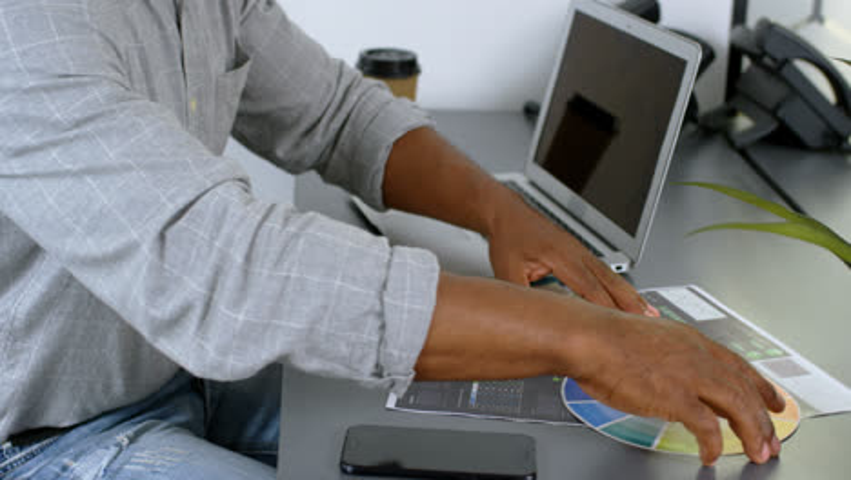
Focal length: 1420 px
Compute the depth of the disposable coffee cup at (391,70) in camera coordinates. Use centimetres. 205.2
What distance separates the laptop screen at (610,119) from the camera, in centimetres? 175.8
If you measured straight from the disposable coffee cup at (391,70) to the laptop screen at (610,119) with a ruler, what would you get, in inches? 16.4
